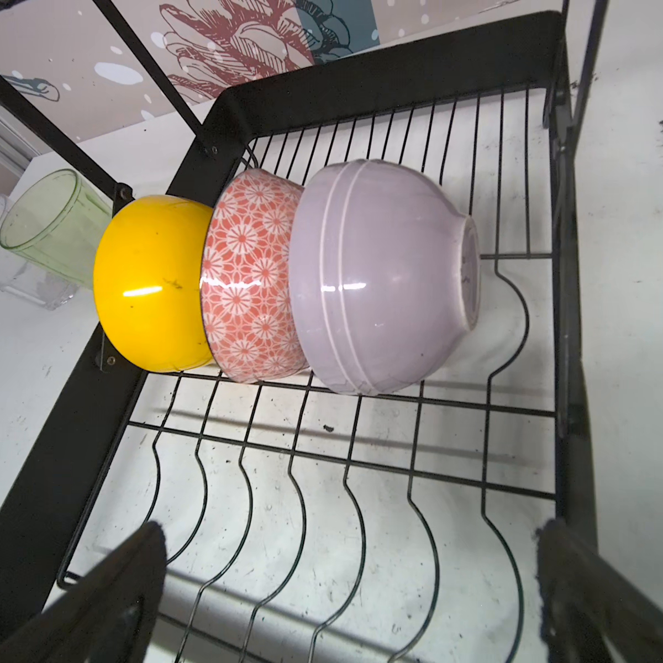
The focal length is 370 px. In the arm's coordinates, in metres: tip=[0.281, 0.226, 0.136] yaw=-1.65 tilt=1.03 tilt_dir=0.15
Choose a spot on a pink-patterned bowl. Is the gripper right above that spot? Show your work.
Pink-patterned bowl: pixel (254, 274)
Spot straight below the gripper: (431, 546)
Gap right in the picture: about -0.051 m
Gap up in the picture: about 0.101 m
Picture right, in the arm's axes = (cos(yaw), sin(yaw)) = (cos(-1.65), sin(-1.65)) = (-0.079, -0.997)
Picture up, in the arm's axes = (-sin(yaw), cos(yaw)) = (0.997, -0.079)
Move = gap right * picture right + gap up * picture up = -0.051 * (-0.079, -0.997) + 0.101 * (0.997, -0.079) = (0.105, 0.043) m
Target = tip + move = (0.281, 0.226) + (0.105, 0.043) = (0.386, 0.269) m
Length of the move = sqrt(0.105^2 + 0.043^2) = 0.113 m
Lined up (within 0.02 m)? 0.113 >= 0.02, so no
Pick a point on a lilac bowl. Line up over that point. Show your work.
Lilac bowl: pixel (374, 274)
Spot straight below the gripper: (431, 546)
Gap right in the picture: about 0.006 m (measured parallel to the ground, though from here the point appears left of the landing spot)
Gap up in the picture: about 0.087 m
Picture right, in the arm's axes = (cos(yaw), sin(yaw)) = (cos(-1.65), sin(-1.65)) = (-0.079, -0.997)
Picture up, in the arm's axes = (-sin(yaw), cos(yaw)) = (0.997, -0.079)
Move = gap right * picture right + gap up * picture up = 0.006 * (-0.079, -0.997) + 0.087 * (0.997, -0.079) = (0.086, -0.013) m
Target = tip + move = (0.281, 0.226) + (0.086, -0.013) = (0.367, 0.213) m
Length of the move = sqrt(0.086^2 + (-0.013)^2) = 0.087 m
Lined up before moving (within 0.02 m)? 0.087 >= 0.02, so no
